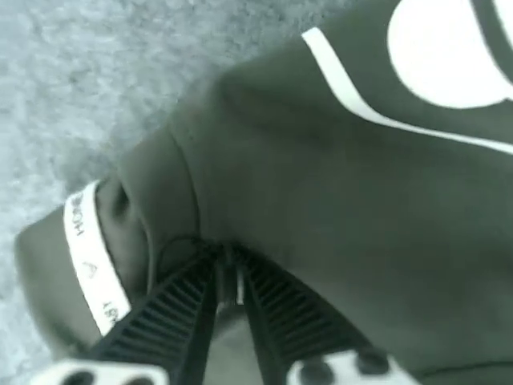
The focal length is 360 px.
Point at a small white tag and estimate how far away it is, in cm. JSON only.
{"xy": [102, 289], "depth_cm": 10.7}
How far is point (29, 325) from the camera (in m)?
0.14
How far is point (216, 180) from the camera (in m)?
0.11
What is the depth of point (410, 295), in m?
0.12
